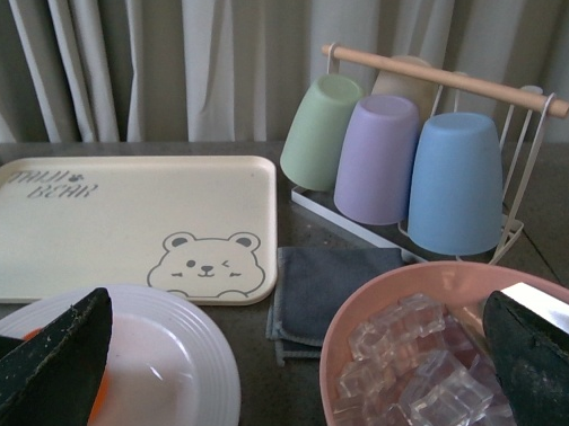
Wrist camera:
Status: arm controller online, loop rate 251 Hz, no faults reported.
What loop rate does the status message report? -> 251 Hz
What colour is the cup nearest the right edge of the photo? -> The cup is light blue.
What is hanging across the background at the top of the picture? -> A grey curtain
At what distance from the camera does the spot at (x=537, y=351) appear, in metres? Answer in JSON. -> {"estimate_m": 0.09}
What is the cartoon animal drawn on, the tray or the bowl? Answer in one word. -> Tray
